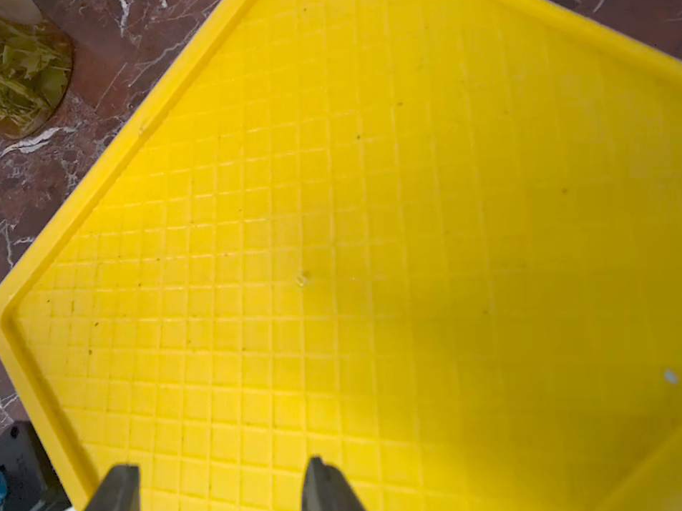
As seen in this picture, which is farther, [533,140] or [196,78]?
[196,78]

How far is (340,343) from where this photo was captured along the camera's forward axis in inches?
5.65

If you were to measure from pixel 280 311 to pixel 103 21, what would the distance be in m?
0.490

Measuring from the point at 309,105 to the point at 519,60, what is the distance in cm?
5.9

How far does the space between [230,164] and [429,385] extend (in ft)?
0.284

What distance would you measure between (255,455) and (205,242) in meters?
0.063

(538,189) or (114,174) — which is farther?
(114,174)

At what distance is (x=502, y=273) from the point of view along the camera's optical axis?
0.453ft

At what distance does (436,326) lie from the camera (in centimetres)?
13.9

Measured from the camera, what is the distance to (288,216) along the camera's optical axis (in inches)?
6.01

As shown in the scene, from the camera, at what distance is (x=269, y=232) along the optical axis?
6.03 inches

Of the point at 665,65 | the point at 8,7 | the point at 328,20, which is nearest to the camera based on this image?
the point at 665,65

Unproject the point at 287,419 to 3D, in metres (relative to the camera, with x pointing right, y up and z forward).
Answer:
(-0.017, -0.043, 0.143)

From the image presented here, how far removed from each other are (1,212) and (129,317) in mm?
435

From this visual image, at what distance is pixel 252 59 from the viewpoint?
16.4 cm

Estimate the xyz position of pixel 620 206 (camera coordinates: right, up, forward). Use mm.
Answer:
(64, 12, 135)

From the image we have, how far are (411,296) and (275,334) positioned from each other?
0.040 meters

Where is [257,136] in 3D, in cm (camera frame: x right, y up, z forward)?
(-2.8, 3.8, 15.9)

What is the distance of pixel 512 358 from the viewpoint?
0.135 meters

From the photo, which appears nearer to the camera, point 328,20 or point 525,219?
point 525,219

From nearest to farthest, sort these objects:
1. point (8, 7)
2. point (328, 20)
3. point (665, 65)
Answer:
1. point (665, 65)
2. point (328, 20)
3. point (8, 7)

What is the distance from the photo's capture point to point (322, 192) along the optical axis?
151mm

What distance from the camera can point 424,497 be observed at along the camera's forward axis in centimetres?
13.3
